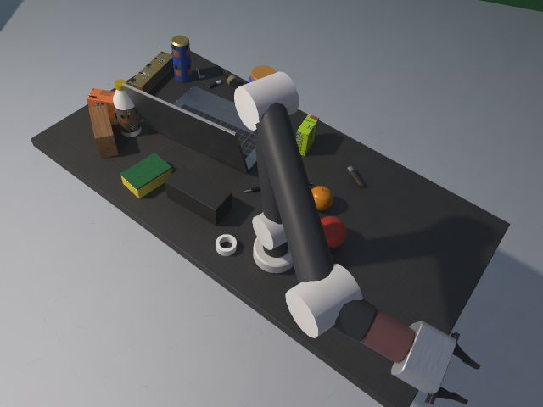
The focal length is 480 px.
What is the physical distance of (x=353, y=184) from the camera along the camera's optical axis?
1261 mm

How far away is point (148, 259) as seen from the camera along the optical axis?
6.757 feet

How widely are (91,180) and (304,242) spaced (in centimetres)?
72.2

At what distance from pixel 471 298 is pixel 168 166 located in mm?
1486

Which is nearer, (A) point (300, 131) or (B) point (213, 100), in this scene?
(A) point (300, 131)

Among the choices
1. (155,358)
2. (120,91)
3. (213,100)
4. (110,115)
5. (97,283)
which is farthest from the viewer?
(97,283)

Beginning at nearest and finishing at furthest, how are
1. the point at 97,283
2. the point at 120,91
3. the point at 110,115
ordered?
1. the point at 120,91
2. the point at 110,115
3. the point at 97,283

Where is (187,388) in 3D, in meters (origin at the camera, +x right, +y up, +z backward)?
(-0.307, -0.674, -1.736)

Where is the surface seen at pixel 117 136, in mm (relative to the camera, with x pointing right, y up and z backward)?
(-424, 186, -1314)

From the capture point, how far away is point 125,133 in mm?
1306

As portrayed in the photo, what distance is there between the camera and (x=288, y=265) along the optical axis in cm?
106.4

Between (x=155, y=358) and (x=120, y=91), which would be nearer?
(x=120, y=91)

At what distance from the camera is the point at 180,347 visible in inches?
72.05

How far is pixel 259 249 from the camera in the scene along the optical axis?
107.3cm

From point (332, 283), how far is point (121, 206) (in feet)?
2.211

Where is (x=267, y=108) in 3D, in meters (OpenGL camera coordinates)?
(-0.006, 0.158, -0.792)

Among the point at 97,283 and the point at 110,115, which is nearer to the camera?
the point at 110,115

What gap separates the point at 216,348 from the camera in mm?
1835

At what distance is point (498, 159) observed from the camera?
8.499 feet

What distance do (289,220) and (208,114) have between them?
73.9cm

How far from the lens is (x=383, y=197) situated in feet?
4.063

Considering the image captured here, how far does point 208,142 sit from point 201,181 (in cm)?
10.8

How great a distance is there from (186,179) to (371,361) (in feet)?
1.924
